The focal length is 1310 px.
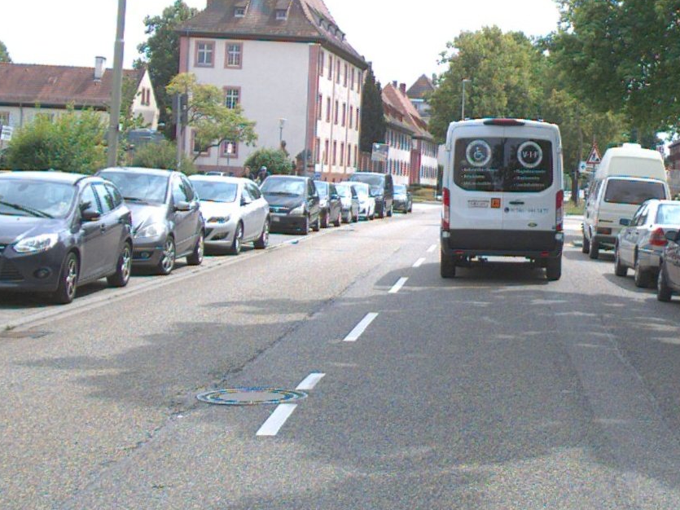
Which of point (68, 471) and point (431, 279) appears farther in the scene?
point (431, 279)

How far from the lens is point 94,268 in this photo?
1730 centimetres

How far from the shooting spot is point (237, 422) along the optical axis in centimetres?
852

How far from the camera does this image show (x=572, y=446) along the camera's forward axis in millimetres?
7679

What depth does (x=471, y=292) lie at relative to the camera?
1867cm

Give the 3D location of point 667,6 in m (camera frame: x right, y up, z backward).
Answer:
(10.42, 7.53, -40.84)

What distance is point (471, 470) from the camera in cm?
712

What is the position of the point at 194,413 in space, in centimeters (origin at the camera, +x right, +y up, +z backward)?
(-94, -98, -883)

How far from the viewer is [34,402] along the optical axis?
9368 mm

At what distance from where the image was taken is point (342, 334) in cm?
1355

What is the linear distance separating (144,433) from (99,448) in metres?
0.43

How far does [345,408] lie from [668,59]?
33.9 metres

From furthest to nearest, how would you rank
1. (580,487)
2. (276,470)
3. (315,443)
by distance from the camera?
(315,443) > (276,470) > (580,487)

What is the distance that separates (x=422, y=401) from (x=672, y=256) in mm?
9802

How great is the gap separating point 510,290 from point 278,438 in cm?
1152

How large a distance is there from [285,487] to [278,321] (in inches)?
314

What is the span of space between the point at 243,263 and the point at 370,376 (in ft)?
47.6

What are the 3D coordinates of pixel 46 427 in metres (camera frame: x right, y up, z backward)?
(-1.78, -1.00, -8.46)

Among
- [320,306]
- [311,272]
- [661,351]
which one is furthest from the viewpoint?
[311,272]

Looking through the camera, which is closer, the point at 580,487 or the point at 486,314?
the point at 580,487

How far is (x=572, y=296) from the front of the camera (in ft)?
60.2

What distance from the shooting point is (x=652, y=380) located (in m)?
10.5

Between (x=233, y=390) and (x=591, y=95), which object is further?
(x=591, y=95)
